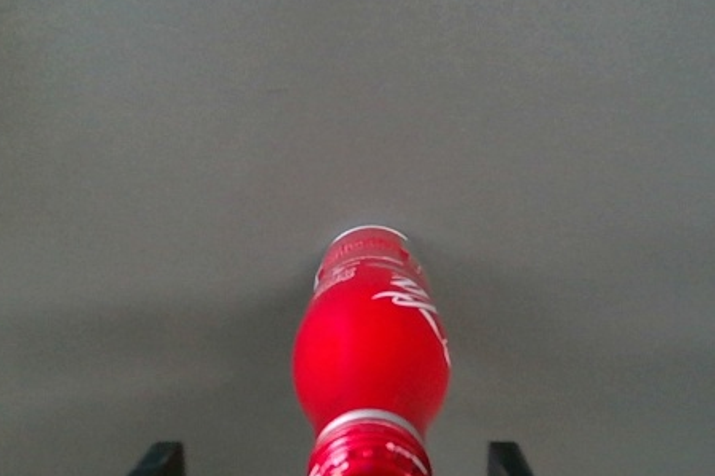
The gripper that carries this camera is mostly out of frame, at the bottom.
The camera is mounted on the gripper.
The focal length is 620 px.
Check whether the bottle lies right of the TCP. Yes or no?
yes

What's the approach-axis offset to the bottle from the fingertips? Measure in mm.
9 millimeters

